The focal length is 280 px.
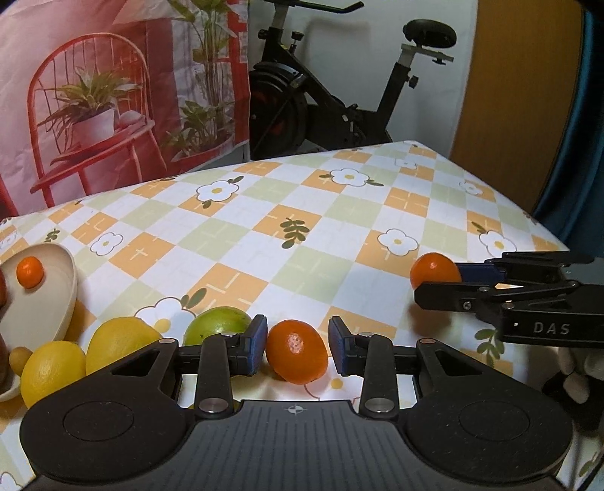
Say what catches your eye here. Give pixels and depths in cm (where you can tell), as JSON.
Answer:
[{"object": "beige bowl", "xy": [57, 302], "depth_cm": 19.6}, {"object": "table", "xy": [340, 234], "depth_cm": 28.6}, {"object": "green fruit", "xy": [216, 329]}]

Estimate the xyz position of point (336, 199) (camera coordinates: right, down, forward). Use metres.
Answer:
(0.049, -0.068, 0.336)

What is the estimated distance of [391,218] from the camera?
309 millimetres

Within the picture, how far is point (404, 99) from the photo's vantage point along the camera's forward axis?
3.756ft

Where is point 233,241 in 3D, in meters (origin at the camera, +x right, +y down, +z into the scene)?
(-0.062, -0.014, 0.277)

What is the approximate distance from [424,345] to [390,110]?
1.12 metres

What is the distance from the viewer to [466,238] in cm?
28.5

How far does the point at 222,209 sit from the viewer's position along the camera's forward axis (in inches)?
12.53

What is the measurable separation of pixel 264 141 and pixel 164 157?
1.917 feet

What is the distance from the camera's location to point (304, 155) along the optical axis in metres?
0.44

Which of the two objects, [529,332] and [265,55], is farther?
[265,55]

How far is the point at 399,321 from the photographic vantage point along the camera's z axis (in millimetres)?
208

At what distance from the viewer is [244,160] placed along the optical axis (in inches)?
51.02

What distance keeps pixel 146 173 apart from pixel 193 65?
42.9 centimetres

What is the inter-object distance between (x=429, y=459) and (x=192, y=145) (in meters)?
1.13

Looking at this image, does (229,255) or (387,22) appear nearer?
(229,255)

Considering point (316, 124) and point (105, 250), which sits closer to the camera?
point (105, 250)

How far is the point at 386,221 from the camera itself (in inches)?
11.96
